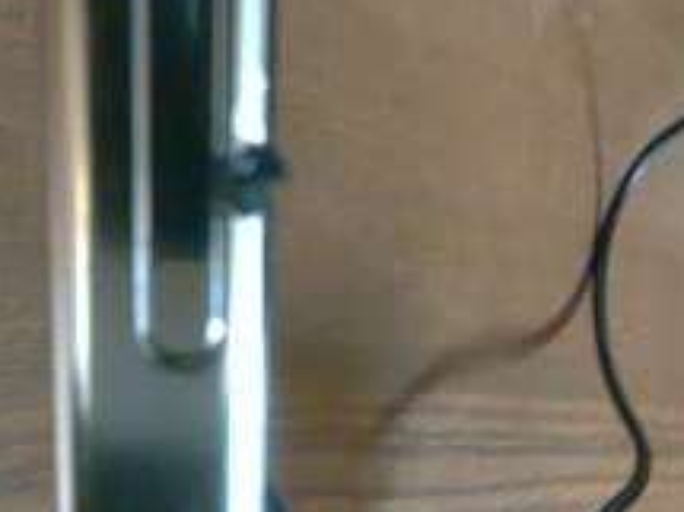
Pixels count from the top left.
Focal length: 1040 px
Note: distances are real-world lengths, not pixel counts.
the spot at x=39, y=507 distance from the spot at x=93, y=389 - 0.145 meters
the spot at x=367, y=112 or the spot at x=577, y=507 nearer camera - The spot at x=367, y=112
distance camera to the spot at x=93, y=389 - 0.055 meters
range the spot at x=367, y=112 to the spot at x=17, y=329 - 0.124 meters
the spot at x=17, y=329 range from camera - 0.185 meters
the spot at x=392, y=147 z distance from camera - 0.286 meters
